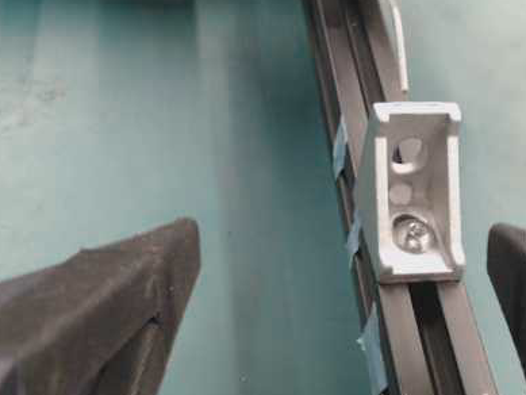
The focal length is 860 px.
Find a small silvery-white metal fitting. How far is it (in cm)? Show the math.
Position in the image: (407, 188)
Edges: (406, 103), (411, 280)
Apparent span = sqrt((411 - 406)^2 + (280 - 103)^2) = 177 px
True span ≈ 3.7 cm
Distance = focal length * true span / apparent span = 860 * 3.7 / 177 = 18.0 cm
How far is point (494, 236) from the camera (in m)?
0.161
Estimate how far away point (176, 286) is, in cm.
15.2
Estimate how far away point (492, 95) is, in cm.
29.8
